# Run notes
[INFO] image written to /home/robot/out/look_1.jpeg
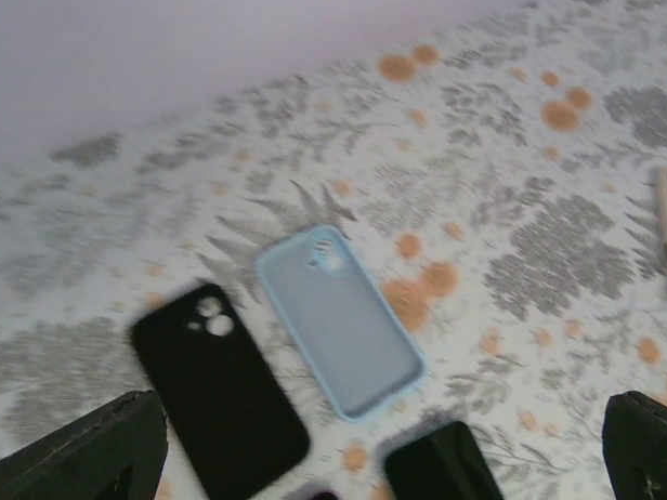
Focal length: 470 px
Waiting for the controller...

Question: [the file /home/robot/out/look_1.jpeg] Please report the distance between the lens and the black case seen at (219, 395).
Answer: approximately 343 mm

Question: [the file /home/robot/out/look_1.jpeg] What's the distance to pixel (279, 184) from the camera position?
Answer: approximately 426 mm

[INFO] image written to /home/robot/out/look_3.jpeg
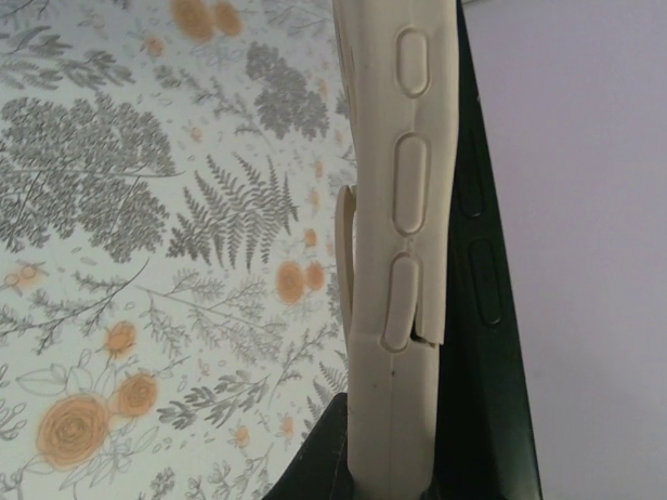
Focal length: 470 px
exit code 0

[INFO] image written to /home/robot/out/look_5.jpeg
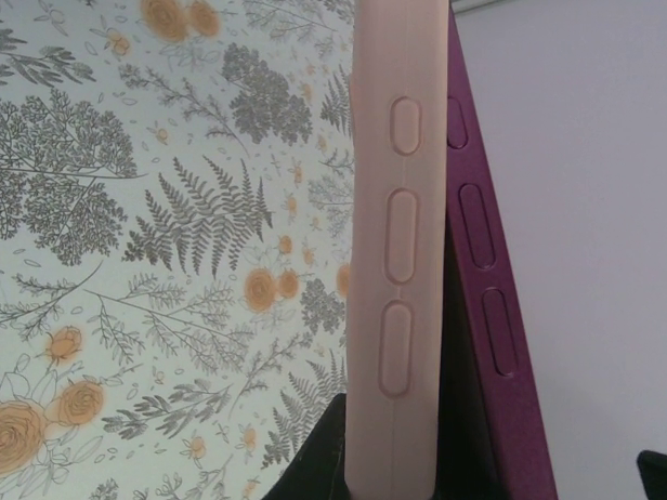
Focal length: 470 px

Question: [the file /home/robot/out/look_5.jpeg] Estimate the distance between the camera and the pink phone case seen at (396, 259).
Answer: approximately 59 mm

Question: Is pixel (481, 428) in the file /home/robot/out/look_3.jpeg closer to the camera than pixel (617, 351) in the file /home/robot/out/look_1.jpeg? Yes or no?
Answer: yes

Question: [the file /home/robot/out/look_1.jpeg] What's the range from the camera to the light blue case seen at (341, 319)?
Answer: approximately 373 mm

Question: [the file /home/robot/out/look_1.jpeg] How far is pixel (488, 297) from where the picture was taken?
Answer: approximately 387 mm

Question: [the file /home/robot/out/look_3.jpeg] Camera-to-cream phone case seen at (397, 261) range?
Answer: approximately 57 mm

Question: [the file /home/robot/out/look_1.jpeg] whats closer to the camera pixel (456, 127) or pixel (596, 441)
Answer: pixel (596, 441)

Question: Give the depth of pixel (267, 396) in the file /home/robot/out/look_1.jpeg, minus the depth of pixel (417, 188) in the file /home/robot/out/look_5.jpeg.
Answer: 284 mm

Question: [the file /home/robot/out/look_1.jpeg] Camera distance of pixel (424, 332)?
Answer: approximately 372 mm

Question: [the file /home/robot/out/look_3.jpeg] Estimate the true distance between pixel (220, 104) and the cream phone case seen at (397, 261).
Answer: approximately 375 mm

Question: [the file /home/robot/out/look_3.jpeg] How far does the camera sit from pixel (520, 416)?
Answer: approximately 65 mm

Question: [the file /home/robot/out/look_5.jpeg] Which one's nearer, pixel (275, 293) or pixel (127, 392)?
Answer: pixel (127, 392)

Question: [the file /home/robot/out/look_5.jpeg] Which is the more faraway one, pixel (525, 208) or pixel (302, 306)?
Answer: pixel (525, 208)

